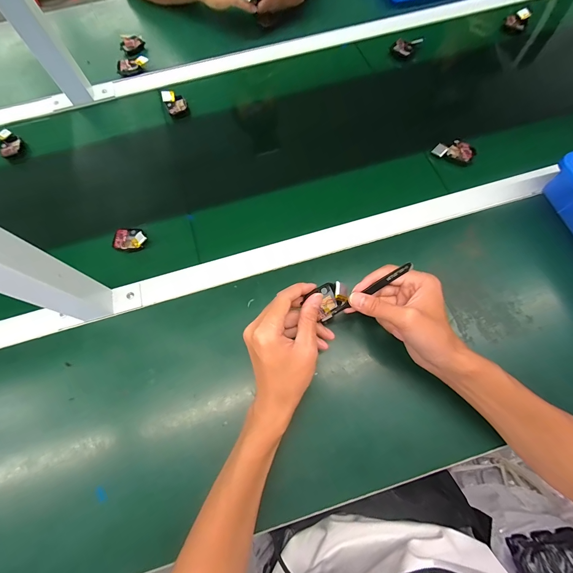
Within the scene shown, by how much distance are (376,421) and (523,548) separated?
1.711 feet

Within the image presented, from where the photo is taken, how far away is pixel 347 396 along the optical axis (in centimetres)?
36.8

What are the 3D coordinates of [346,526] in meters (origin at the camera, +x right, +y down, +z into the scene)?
(0.085, 0.343, 0.416)

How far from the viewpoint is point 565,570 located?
0.53 m

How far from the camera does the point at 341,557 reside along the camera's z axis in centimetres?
38.6

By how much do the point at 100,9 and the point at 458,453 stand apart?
109.8cm

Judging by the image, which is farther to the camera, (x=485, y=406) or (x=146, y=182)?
(x=146, y=182)

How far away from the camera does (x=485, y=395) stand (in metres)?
0.31

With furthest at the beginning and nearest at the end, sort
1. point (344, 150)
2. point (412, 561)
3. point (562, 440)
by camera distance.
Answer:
point (344, 150), point (412, 561), point (562, 440)

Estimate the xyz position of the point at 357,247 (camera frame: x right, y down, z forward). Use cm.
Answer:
(10.5, -5.8, 43.1)

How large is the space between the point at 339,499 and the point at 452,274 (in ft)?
1.06

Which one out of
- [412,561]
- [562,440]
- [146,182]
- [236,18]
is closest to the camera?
[562,440]

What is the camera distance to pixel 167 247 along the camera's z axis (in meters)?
0.45

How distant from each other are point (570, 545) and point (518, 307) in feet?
1.81

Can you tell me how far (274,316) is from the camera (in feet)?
0.96

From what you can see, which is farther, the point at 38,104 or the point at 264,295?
the point at 38,104

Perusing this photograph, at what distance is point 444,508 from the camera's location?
1.339 ft

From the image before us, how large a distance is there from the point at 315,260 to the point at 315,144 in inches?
39.05

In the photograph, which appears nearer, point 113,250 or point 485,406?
point 485,406

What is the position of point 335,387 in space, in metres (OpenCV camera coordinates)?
(0.062, 0.129, 0.370)

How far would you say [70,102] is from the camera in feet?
1.83

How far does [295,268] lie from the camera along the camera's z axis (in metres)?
0.43

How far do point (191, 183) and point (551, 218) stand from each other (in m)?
0.60
